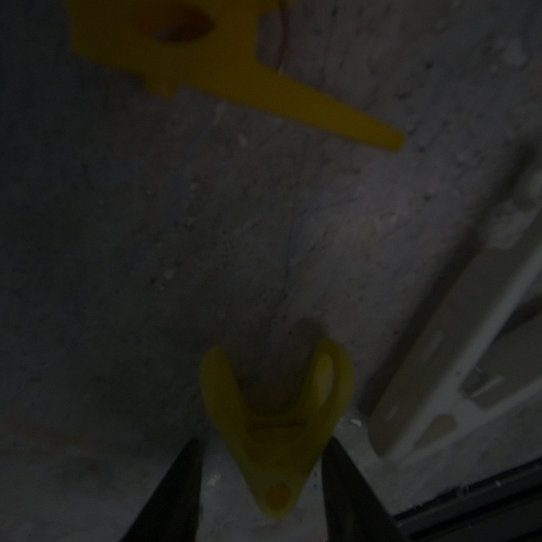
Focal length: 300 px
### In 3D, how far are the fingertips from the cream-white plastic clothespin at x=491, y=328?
The cream-white plastic clothespin at x=491, y=328 is located 0.070 m from the end effector's fingertips.

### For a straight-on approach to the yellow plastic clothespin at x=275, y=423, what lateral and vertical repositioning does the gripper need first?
Lining the jaws up with the yellow plastic clothespin at x=275, y=423 requires a translation of 0.004 m to the right and 0.014 m up.

